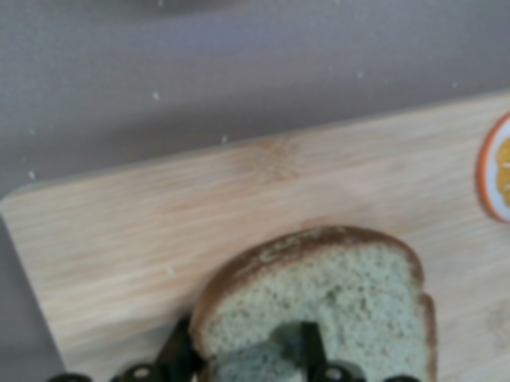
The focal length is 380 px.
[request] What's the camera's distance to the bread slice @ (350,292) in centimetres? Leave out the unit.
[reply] 14.7
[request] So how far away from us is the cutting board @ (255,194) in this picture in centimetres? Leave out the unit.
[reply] 15.0
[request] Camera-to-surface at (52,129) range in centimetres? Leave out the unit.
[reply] 14.3
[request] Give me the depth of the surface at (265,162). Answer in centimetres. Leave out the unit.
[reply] 14.9
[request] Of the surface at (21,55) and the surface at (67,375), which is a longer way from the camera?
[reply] surface at (21,55)
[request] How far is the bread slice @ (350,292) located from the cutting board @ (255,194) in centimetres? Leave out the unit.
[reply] 5.5
